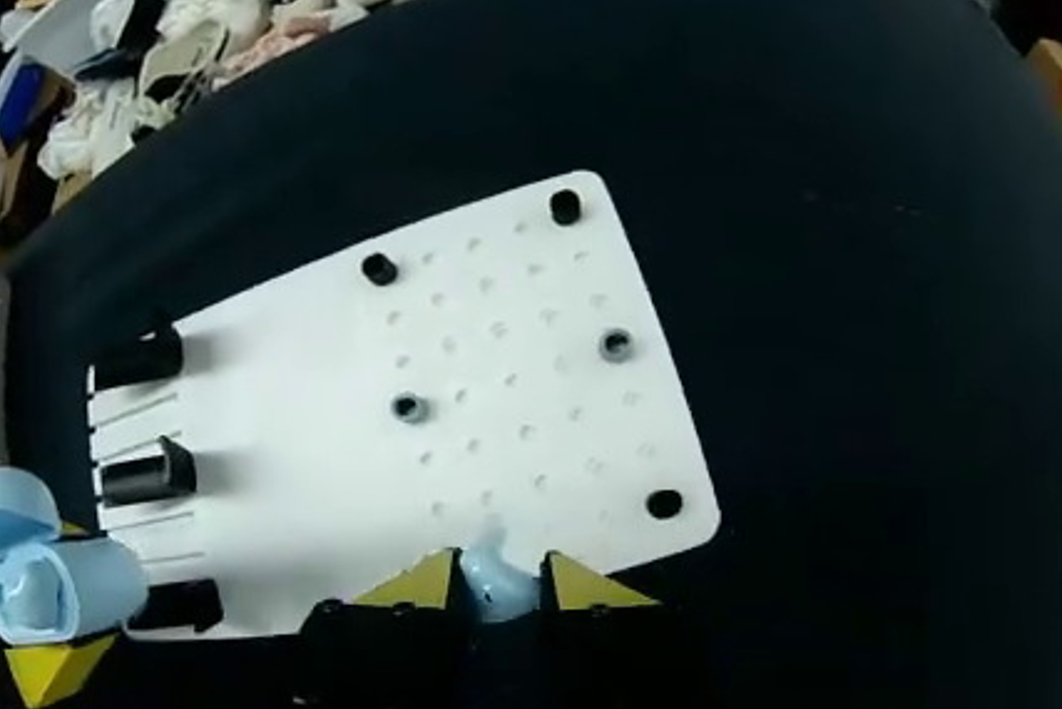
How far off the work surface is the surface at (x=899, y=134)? 0.0 inches
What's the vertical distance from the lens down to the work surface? 7.9 inches
